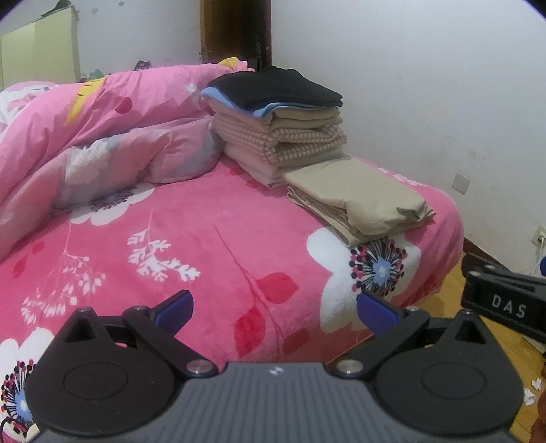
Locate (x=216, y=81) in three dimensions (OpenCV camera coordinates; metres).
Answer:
(-0.145, -0.373, 0.534)

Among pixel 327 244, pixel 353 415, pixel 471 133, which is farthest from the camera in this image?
pixel 471 133

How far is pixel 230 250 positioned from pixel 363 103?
1.31 metres

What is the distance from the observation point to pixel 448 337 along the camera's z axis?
0.07 metres

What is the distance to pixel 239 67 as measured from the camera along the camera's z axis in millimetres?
736

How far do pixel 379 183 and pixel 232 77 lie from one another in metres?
0.43

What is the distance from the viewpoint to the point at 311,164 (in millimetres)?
555

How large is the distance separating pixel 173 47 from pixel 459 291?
9.340 ft

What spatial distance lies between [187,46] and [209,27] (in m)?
0.41

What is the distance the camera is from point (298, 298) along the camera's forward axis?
0.32 m

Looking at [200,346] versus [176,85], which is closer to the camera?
[200,346]

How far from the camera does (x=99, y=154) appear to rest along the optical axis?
1.483ft

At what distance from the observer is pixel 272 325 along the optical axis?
29.8 centimetres

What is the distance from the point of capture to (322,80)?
4.722 ft

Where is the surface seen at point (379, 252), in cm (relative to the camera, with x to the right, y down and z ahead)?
(17.0, 3.1, 38.9)

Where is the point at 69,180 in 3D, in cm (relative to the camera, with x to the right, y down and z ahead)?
(-47.4, -12.2, 43.5)

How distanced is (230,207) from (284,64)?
5.625 feet

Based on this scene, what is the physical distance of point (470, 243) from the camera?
3.343 ft

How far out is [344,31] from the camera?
43.56 inches

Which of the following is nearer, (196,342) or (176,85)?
(196,342)

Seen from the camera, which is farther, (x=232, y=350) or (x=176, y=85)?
(x=176, y=85)

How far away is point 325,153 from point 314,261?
29.9cm

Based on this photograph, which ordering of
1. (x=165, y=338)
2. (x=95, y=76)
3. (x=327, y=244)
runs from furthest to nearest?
(x=95, y=76) > (x=327, y=244) > (x=165, y=338)
